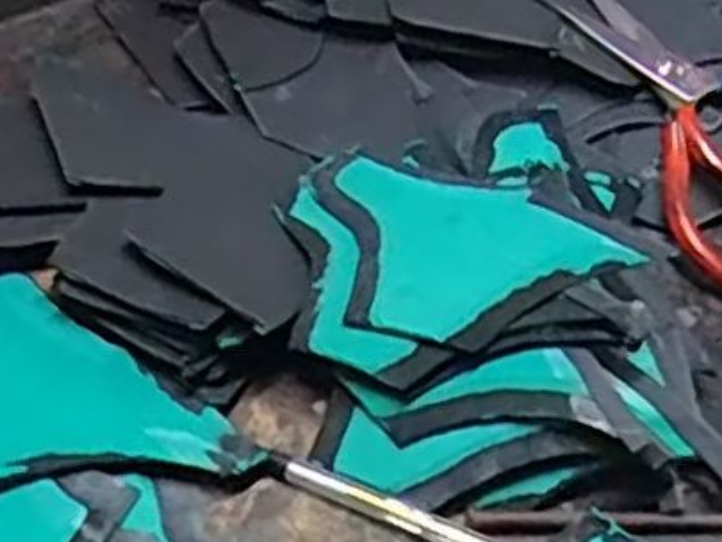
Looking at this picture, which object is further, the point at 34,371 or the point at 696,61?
the point at 696,61

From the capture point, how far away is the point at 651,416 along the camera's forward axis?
15.28 inches

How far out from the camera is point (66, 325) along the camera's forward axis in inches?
17.36

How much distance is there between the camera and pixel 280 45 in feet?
1.776

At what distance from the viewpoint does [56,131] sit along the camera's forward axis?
489 mm

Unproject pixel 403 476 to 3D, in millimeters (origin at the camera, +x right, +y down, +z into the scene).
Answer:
(14, 69, 387)

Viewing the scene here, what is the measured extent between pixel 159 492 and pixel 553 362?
5.45 inches

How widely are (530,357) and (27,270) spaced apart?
20.4 centimetres

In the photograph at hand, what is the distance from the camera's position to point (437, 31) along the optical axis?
0.520 meters

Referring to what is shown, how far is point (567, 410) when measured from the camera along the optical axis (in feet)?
1.250

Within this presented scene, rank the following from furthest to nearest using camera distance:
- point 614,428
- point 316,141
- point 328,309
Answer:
point 316,141 > point 328,309 > point 614,428

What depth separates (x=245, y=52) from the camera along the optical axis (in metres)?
0.541

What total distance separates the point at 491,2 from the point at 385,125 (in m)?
0.079

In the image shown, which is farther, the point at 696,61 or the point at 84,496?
the point at 696,61

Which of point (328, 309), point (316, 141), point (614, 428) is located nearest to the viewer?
point (614, 428)

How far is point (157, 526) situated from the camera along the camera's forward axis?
14.82 inches

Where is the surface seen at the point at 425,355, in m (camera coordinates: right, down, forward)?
(0.022, 0.029, 0.393)

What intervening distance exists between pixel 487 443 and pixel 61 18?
14.06 inches

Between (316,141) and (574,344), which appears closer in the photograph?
(574,344)

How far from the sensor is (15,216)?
18.23 inches

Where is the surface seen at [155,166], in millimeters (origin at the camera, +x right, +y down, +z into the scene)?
(-84, -43, 479)

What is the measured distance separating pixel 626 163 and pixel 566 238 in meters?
0.114

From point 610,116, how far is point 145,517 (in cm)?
27.2
